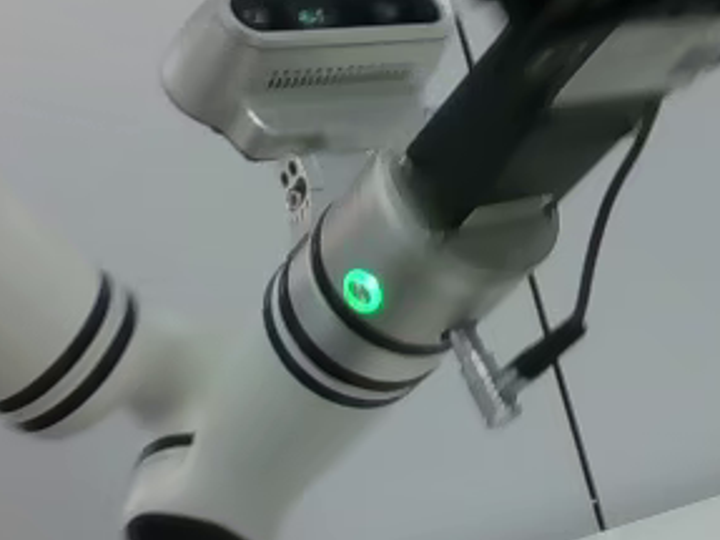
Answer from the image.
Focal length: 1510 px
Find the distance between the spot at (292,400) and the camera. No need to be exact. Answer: I'd say 508 millimeters.
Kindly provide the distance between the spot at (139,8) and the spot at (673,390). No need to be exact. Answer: Just about 358 millimeters.
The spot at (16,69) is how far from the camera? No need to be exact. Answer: Depth: 823 millimeters.
